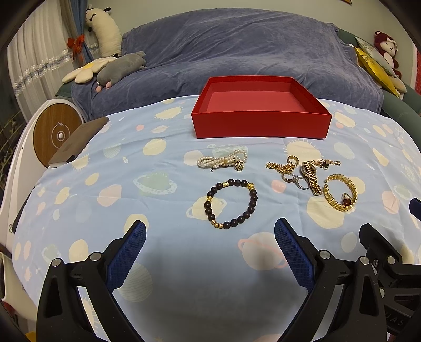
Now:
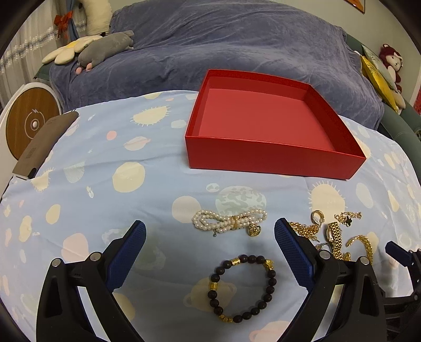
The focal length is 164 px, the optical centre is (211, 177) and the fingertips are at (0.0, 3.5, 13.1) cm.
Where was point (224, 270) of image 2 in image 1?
[217, 190]
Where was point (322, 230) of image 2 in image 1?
[298, 169]
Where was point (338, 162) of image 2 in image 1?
[308, 122]
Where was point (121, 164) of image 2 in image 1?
[149, 140]
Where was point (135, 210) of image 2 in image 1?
[158, 162]
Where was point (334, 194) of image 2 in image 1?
[309, 147]
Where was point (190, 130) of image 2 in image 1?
[195, 112]
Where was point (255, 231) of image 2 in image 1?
[239, 165]
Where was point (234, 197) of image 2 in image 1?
[225, 148]
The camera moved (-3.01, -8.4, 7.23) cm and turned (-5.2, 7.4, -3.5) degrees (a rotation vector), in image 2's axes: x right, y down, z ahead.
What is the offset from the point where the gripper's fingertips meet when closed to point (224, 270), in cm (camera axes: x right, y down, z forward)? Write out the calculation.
Match in image 1: (217, 190)
Lens distortion: too large to triangulate
Depth ≈ 12.4 cm
Right of the camera ≈ 1.1 cm
Down from the camera ≈ 8.1 cm
From the fingertips = (right, down, depth) − fingertips = (1.1, 8.1, 12.4) − (0.0, 3.5, 13.1) = (1.1, 4.6, -0.7) cm
Between the fingers? no
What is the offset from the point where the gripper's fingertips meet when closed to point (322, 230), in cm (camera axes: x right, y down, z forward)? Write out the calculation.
Match in image 1: (298, 169)
Lens distortion: too large to triangulate
Depth ≈ 14.6 cm
Right of the camera ≈ 12.6 cm
Down from the camera ≈ 6.1 cm
From the fingertips = (right, down, depth) − fingertips = (12.6, 6.1, 14.6) − (0.0, 3.5, 13.1) = (12.6, 2.6, 1.5) cm
Between the fingers? no
